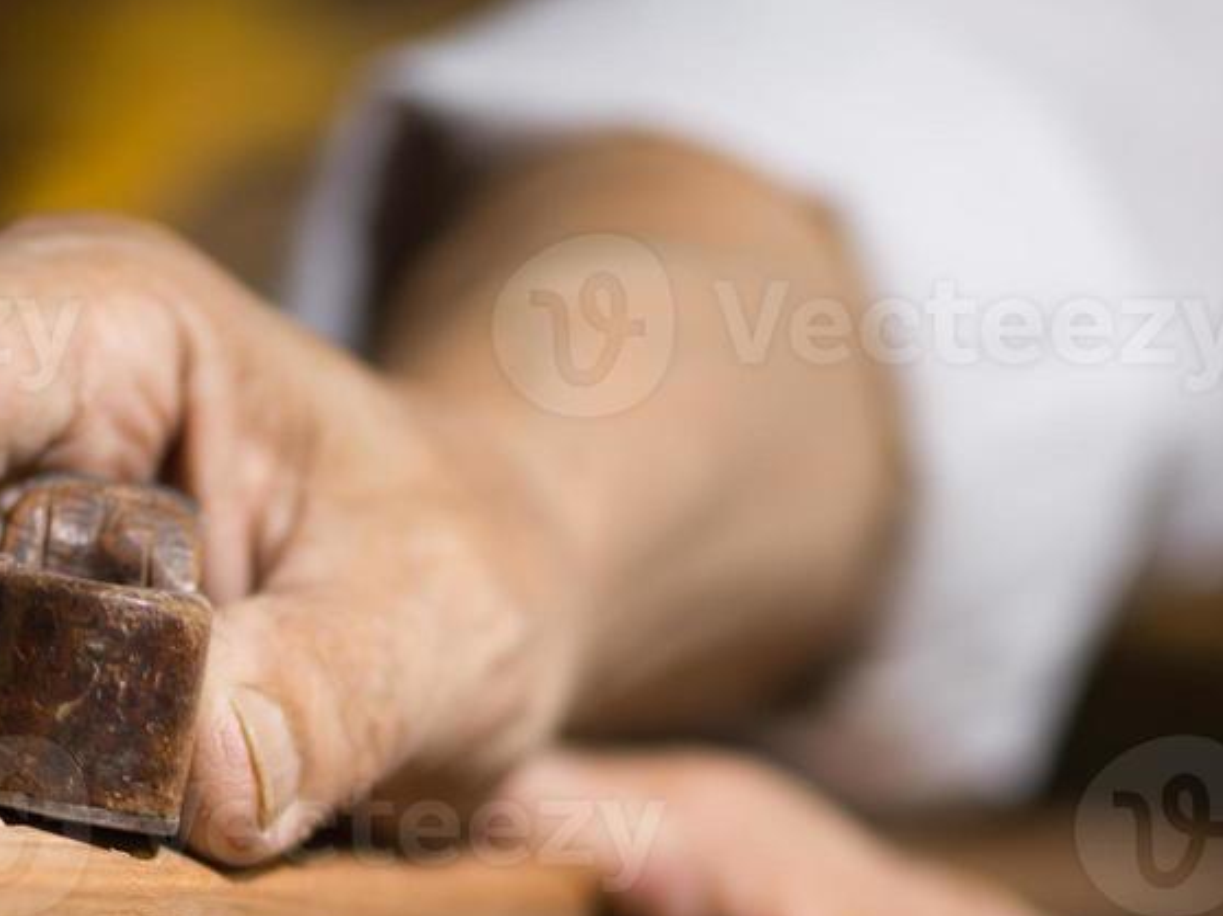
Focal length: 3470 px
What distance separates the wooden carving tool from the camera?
40.7 centimetres.
